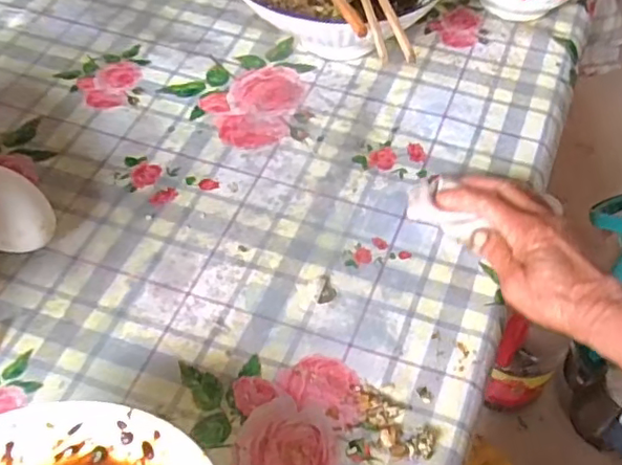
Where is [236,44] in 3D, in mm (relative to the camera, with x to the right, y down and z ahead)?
(-64, -165, 598)

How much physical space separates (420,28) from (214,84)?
197 millimetres

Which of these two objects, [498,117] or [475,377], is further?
[498,117]

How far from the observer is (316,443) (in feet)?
1.154

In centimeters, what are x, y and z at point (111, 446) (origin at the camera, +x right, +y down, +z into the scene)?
(-10.5, 11.4, 32.2)

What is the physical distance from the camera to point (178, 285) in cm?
43.2

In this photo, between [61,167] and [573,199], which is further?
[573,199]

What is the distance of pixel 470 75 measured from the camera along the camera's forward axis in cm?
56.1

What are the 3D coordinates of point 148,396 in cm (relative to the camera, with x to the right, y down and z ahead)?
(-10.0, 10.2, 37.8)

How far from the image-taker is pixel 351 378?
0.379 metres

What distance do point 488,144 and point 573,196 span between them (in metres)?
0.668

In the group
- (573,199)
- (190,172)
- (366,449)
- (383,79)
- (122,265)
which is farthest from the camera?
(573,199)

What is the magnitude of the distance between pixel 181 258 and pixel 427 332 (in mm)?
181

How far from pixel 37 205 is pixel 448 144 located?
30.5 centimetres

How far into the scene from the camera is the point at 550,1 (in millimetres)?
564

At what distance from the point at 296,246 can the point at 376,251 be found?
0.058 meters

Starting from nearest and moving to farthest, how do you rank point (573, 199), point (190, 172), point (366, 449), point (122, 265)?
point (366, 449), point (122, 265), point (190, 172), point (573, 199)

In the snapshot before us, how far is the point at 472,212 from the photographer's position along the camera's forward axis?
1.373ft

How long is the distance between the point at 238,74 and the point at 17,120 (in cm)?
18.3

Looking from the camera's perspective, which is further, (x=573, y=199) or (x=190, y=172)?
(x=573, y=199)

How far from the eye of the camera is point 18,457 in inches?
12.64

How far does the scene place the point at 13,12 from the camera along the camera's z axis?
0.638 metres

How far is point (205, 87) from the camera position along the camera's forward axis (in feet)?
1.844
